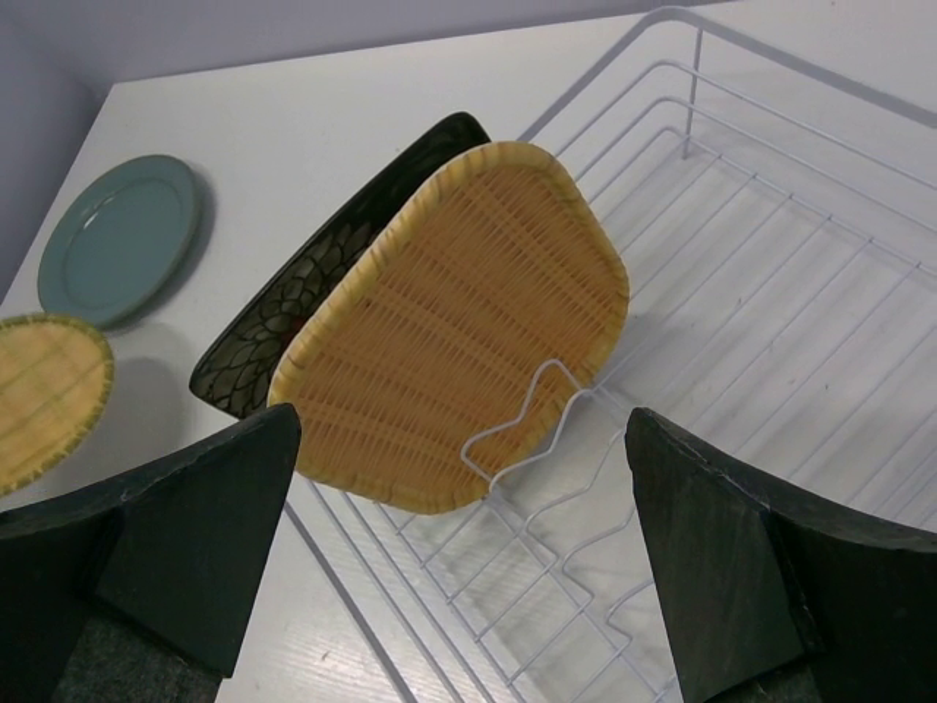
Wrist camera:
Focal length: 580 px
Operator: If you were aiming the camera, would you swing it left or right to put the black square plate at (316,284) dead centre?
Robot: left
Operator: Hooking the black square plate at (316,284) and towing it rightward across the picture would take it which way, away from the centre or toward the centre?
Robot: toward the centre
